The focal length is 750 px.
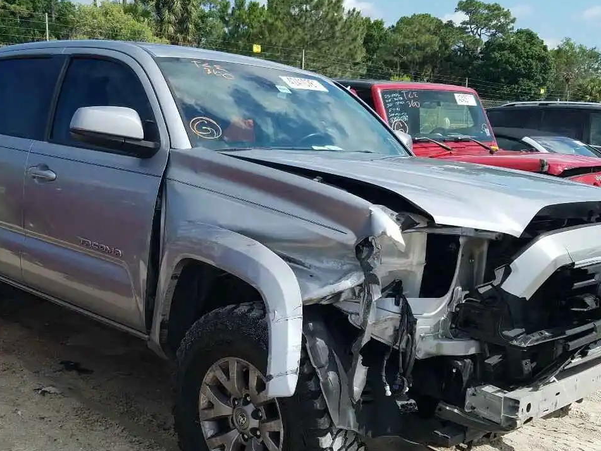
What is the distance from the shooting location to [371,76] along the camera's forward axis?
41908mm

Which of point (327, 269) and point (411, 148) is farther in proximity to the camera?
point (411, 148)

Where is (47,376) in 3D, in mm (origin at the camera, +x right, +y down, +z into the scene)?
(-1526, 912, 4435)

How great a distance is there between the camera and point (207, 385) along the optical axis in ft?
9.92

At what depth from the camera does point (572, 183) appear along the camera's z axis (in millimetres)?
3555

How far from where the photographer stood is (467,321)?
2.75 m

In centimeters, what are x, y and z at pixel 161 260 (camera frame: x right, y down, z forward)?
(-62, 16, 333)

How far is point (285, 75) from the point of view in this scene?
171 inches

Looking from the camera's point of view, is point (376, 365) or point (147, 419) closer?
point (376, 365)

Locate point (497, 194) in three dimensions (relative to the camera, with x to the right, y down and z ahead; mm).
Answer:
(744, -115, 2918)

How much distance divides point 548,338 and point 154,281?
170 centimetres

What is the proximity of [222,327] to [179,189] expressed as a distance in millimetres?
735

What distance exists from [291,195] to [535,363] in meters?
1.09

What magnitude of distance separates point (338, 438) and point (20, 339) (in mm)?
3203

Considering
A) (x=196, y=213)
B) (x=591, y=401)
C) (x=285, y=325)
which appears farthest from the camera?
(x=591, y=401)

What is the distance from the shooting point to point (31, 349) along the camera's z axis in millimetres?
4922

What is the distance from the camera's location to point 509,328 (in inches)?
107

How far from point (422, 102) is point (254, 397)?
18.0ft

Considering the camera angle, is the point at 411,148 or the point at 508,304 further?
the point at 411,148

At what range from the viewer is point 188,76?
384 centimetres

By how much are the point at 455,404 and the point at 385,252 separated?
0.60 m

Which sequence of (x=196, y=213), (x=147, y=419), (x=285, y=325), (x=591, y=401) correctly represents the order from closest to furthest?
(x=285, y=325)
(x=196, y=213)
(x=147, y=419)
(x=591, y=401)

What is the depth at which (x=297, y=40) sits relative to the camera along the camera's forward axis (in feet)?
166
